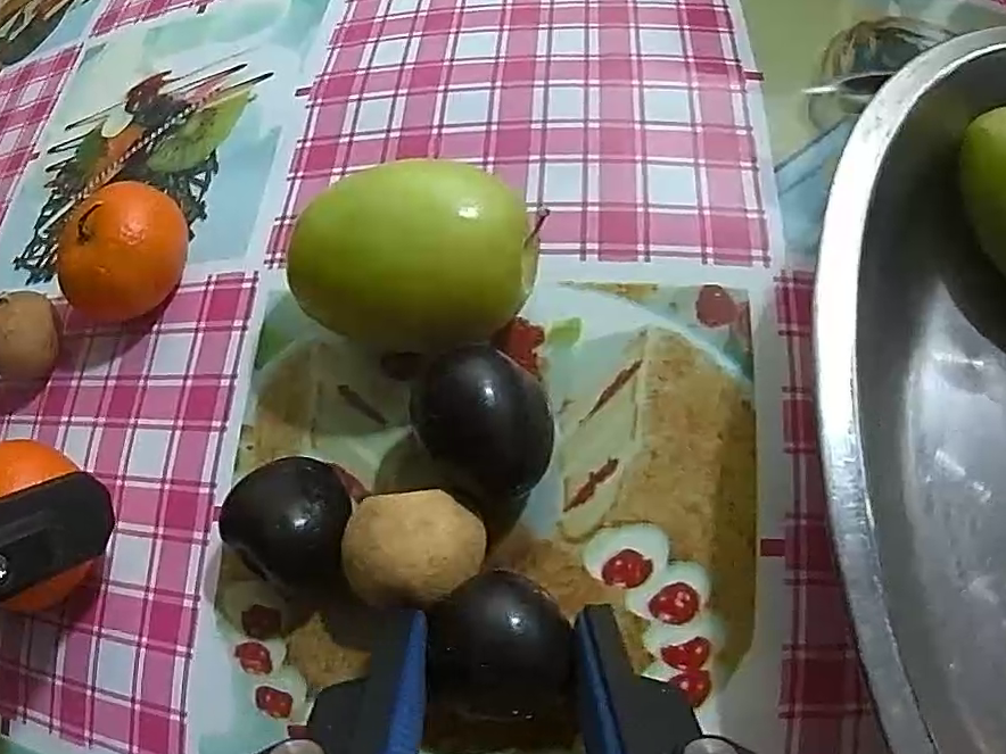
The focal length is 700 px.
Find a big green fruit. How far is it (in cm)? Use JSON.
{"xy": [409, 255], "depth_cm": 12.1}
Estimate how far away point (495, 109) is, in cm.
16.9
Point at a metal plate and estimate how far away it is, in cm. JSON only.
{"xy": [892, 462], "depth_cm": 12.0}
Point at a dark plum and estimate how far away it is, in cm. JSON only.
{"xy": [497, 640], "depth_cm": 11.2}
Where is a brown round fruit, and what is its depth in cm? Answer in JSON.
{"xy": [414, 547], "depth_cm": 12.0}
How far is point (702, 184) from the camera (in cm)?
15.4
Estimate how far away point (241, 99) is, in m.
0.188
